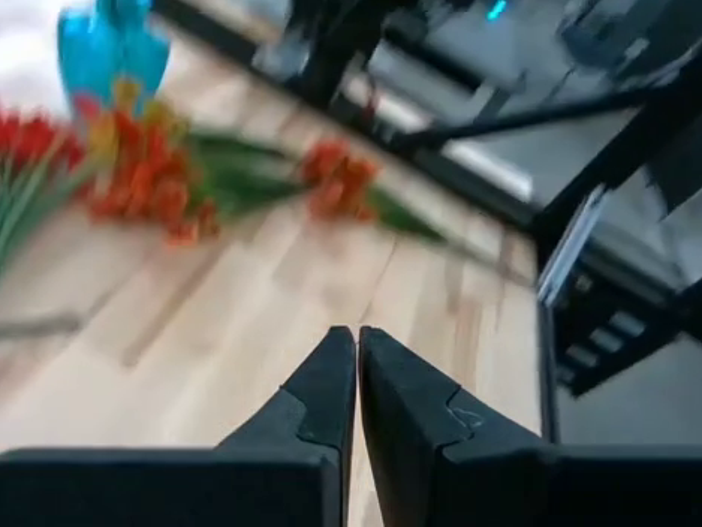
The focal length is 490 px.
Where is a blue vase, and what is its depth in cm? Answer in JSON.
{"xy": [110, 47], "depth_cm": 38.4}
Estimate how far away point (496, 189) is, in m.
0.668
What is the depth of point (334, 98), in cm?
64.3
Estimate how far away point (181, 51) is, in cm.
59.9
